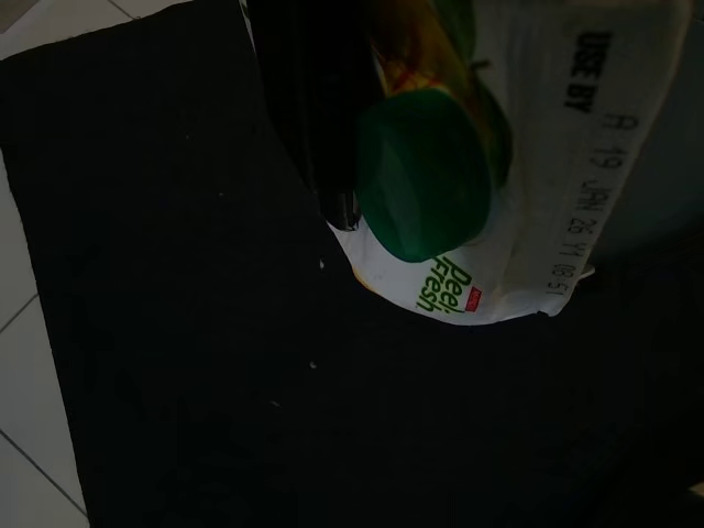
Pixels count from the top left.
Question: How much distance separates the camera from the spot at pixel (607, 95)?
Answer: 0.081 m from the camera.

Question: Nearer to camera: the spot at pixel (582, 94), or the spot at pixel (198, 123)?
Answer: The spot at pixel (582, 94) is in front.

Question: Say the depth of the spot at pixel (587, 103).
Answer: I'd say 0.082 m.

Question: what is distance of the spot at pixel (618, 80) to the camera
Answer: That's 0.079 m.

Question: Depth estimate for the spot at pixel (537, 153), please.
Answer: Roughly 0.086 m from the viewpoint.

Question: How far from the camera would you say the spot at pixel (552, 106) is?
Answer: That's 0.083 m.

